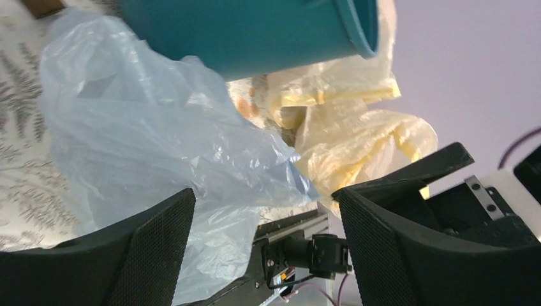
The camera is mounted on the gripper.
depth from camera for the spot at (395, 109)
Round it. Answer in a sentence.
From where the picture was taken, the spot at (395, 109) is about 84 cm away.
In the actual world, the spot at (216, 14) is how far from the spot at (499, 178)? Round it. Answer in a sentence.
Taking depth into account, the spot at (216, 14) and the spot at (499, 178) are 29 cm apart.
Which of the spot at (129, 259) or the spot at (332, 65) is the shorter distance from the camera? Answer in a sentence.
Between the spot at (129, 259) and the spot at (332, 65), the one that comes first in depth is the spot at (129, 259).
How far is the spot at (216, 14) from where the picture was taken? Round it. Answer in a sentence.
From where the picture was taken, the spot at (216, 14) is about 26 cm away.
How far is the spot at (461, 157) away from the spot at (332, 65)? Round it. Answer in a sentence.
Taking depth into account, the spot at (461, 157) and the spot at (332, 65) are 38 cm apart.
Compute the depth of the spot at (461, 157) in camera coordinates. Round it. Answer in a sentence.
The depth at the spot at (461, 157) is 23 cm.
Distance between the spot at (129, 259) and the spot at (259, 278) please
Round it. Answer in a sentence.
The straight-line distance between the spot at (129, 259) and the spot at (259, 278) is 50 cm.
